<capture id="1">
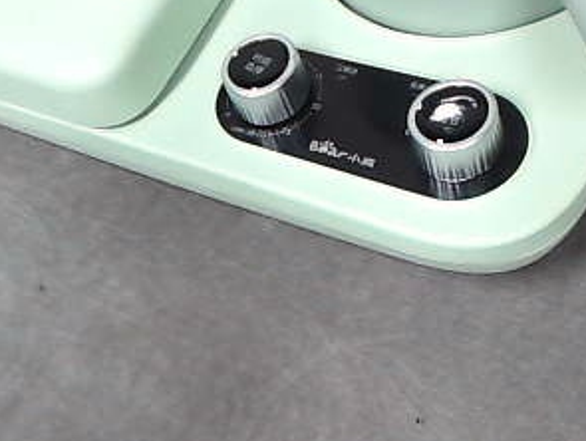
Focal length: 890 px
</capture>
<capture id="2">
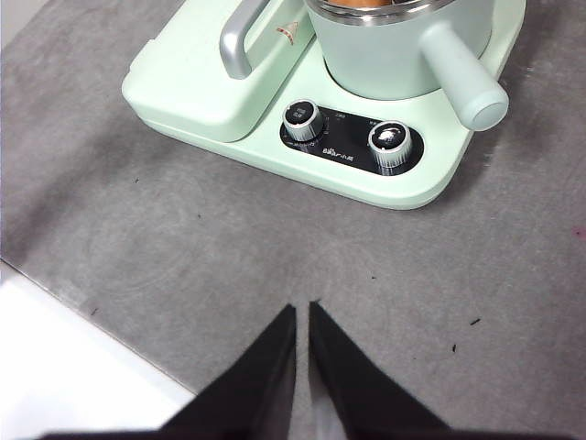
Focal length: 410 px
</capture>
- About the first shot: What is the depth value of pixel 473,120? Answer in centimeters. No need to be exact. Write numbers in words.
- thirty-three centimetres
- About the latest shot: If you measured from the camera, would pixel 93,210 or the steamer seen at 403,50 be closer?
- the steamer seen at 403,50
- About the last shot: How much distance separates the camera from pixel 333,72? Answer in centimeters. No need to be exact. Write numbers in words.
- thirty-eight centimetres
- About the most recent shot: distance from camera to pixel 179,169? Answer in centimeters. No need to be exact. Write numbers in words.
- forty-eight centimetres
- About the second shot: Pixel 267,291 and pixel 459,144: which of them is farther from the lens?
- pixel 267,291
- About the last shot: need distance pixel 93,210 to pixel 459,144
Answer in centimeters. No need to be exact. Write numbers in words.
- forty-one centimetres
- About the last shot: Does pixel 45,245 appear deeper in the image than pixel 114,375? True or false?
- true
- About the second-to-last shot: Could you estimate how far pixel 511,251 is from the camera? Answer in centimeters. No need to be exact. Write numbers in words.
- thirty-three centimetres
